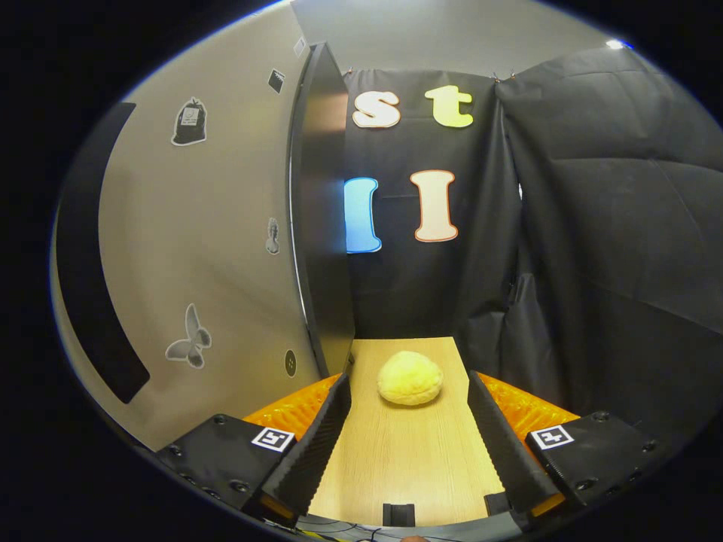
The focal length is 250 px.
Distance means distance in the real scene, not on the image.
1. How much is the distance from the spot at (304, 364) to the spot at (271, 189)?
26.3 centimetres or so.
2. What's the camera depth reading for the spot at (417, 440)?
About 33.5 centimetres from the camera.
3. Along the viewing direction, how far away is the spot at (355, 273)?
I'd estimate 78.3 centimetres.
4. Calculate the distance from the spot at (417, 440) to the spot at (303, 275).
38.1 centimetres
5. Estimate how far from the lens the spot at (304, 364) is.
It's roughly 32.0 centimetres from the lens.
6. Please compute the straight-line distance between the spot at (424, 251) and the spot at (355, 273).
23.5 centimetres
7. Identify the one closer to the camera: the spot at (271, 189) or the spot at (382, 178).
That would be the spot at (271, 189).
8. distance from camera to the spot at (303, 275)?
Close to 32.5 centimetres.
